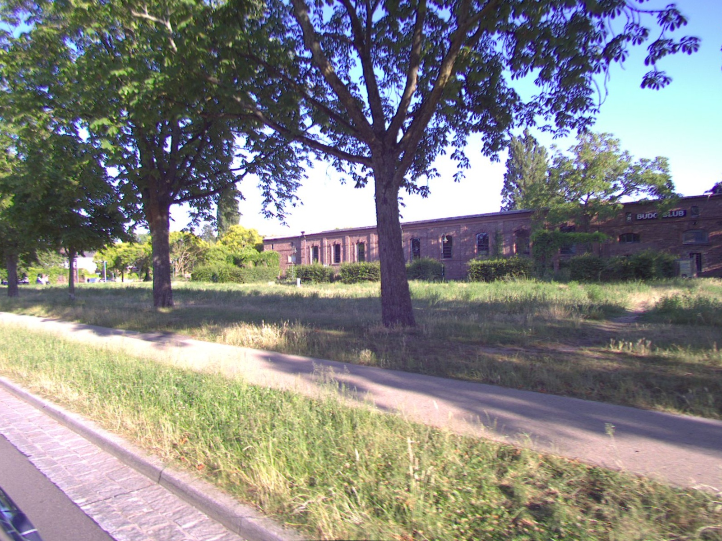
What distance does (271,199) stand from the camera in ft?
57.3

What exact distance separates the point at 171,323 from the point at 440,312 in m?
7.56

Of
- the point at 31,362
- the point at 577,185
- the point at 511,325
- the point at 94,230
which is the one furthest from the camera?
the point at 577,185

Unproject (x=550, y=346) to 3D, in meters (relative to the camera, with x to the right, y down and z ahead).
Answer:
(3.00, 1.17, 7.24)

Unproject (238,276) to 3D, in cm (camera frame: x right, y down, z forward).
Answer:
(-1419, 66, 5175)

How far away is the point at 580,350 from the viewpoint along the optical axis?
6.95 metres

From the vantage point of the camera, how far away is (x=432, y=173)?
42.7 ft

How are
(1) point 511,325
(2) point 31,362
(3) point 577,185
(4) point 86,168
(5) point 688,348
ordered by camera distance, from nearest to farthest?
(5) point 688,348
(2) point 31,362
(1) point 511,325
(4) point 86,168
(3) point 577,185

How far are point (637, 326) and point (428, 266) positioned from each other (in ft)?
114

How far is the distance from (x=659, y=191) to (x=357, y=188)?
113 feet

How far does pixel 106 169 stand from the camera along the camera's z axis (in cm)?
1689

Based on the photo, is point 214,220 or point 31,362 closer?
point 31,362

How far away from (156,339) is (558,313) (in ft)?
31.0

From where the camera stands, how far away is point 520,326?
9.28m

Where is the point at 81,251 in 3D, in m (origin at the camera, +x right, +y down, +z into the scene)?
(-12.65, -0.84, 20.02)

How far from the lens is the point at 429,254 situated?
2054 inches

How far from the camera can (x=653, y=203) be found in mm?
35916

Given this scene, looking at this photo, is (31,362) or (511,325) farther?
(511,325)

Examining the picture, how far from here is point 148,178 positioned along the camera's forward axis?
14422 mm

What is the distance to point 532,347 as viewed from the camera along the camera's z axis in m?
7.21

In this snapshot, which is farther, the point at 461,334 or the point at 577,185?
the point at 577,185

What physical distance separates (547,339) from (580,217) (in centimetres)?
3223

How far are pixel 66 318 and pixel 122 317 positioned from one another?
15.7ft
